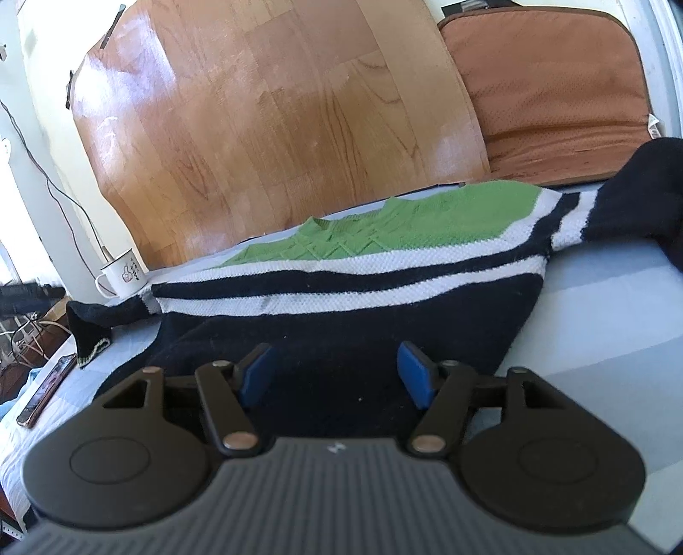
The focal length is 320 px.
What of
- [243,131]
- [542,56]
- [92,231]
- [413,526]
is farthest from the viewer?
[92,231]

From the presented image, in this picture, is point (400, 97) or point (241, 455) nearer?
point (241, 455)

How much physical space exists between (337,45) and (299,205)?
0.235 m

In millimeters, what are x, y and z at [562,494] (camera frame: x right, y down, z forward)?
(38, 37, 35)

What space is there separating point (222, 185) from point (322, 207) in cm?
17.0

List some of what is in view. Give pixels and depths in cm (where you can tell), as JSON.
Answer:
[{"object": "brown cushion", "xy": [547, 94], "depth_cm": 28.4}, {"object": "small knitted sweater", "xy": [342, 273]}, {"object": "wooden board", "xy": [278, 128], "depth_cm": 40.2}, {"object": "phone", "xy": [45, 397]}, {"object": "white enamel mug", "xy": [124, 273], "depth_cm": 53.4}]

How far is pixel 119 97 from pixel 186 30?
0.619ft

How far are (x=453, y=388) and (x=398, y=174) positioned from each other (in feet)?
1.161

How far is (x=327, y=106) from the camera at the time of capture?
374mm

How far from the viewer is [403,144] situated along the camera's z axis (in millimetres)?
371

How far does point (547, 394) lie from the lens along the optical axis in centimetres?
6.9

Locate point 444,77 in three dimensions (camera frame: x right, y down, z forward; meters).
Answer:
(0.126, -0.244, 0.318)

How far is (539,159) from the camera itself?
0.317 metres

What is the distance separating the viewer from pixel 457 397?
7.4 cm

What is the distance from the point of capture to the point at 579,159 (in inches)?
11.75

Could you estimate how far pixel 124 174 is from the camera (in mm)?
483

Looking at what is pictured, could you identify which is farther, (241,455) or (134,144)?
(134,144)

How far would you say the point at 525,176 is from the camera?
327 mm
